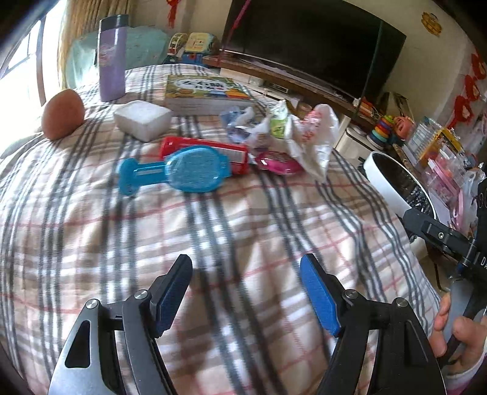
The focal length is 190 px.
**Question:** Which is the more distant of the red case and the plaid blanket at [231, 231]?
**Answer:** the red case

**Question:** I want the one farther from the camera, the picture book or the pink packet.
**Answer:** the picture book

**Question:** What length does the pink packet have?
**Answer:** 5.4cm

